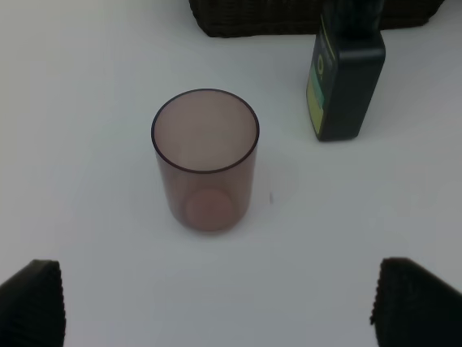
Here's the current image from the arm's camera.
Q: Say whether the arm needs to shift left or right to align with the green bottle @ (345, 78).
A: right
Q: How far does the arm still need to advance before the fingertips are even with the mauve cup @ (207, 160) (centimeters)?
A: 24.6 centimeters
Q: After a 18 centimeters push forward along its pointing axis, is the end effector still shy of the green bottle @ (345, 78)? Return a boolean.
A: true
